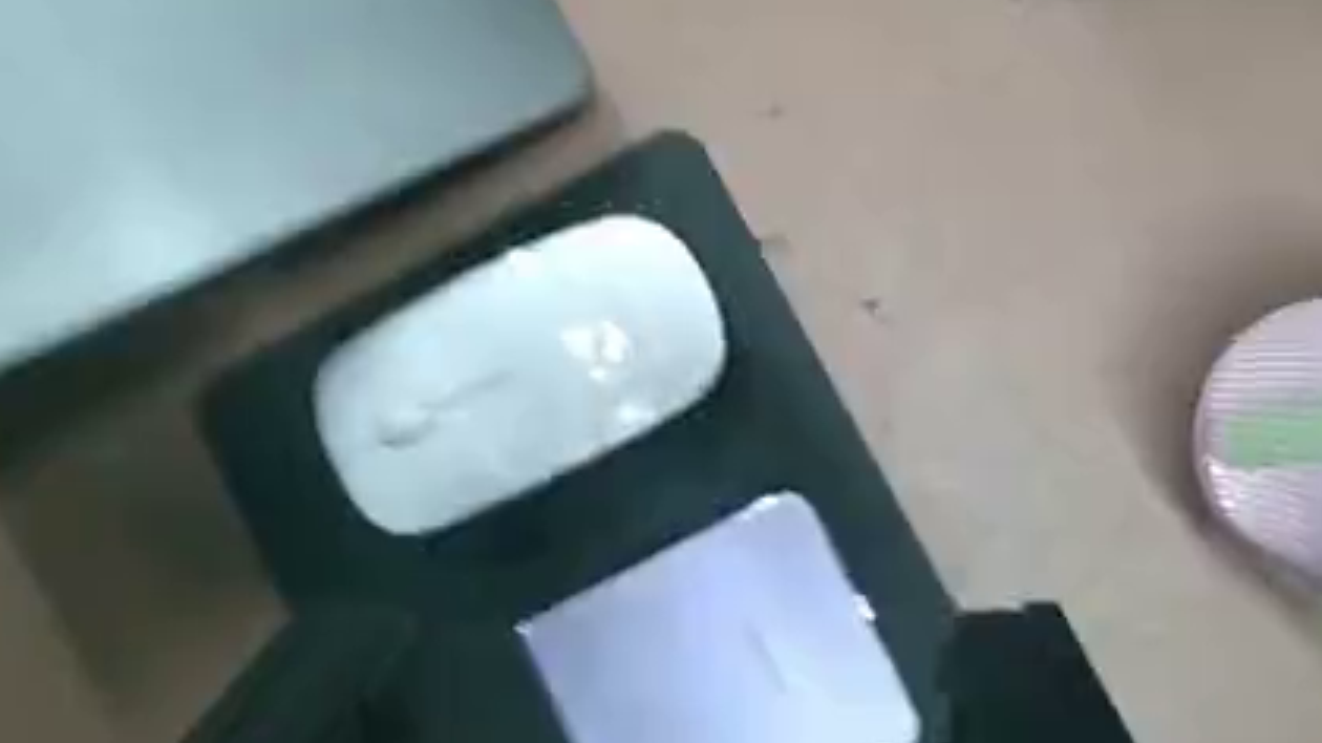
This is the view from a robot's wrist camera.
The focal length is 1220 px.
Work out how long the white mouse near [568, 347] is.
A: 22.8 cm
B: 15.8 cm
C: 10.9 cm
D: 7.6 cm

C

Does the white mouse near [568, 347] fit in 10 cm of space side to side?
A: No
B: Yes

B

